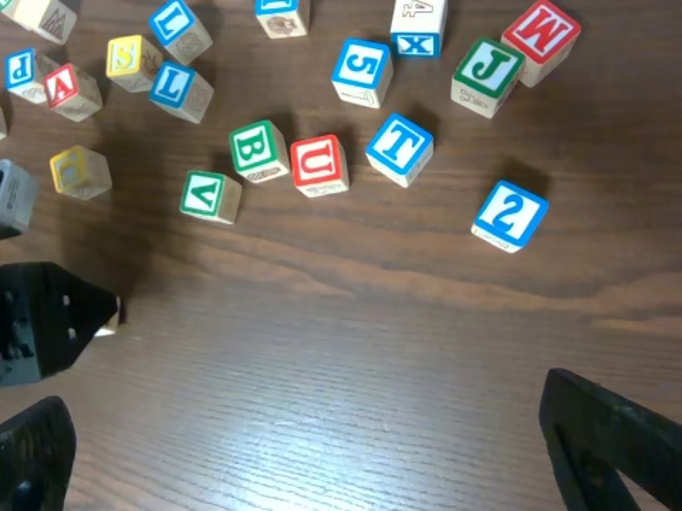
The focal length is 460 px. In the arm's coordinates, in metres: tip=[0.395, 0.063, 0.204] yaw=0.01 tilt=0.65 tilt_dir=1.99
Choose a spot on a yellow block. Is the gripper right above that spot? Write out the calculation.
Yellow block: at (122, 58)
Where the gripper would land: (387, 358)
Error right in the picture ≈ -0.185 m
Error up in the picture ≈ 0.218 m
Picture right, in the arm's axes = (cos(yaw), sin(yaw)) = (cos(0.01), sin(0.01)) = (1.000, 0.010)
Picture up, in the arm's axes = (-sin(yaw), cos(yaw)) = (-0.010, 1.000)
Move = error right * picture right + error up * picture up = -0.185 * (1.000, 0.010) + 0.218 * (-0.010, 1.000) = (-0.187, 0.216) m
Goal = tip + move = (0.395, 0.063) + (-0.187, 0.216) = (0.208, 0.279) m
Distance to move = sqrt((-0.187)^2 + 0.216^2) = 0.286 m
Lined up (within 0.02 m)? 0.286 >= 0.02, so no
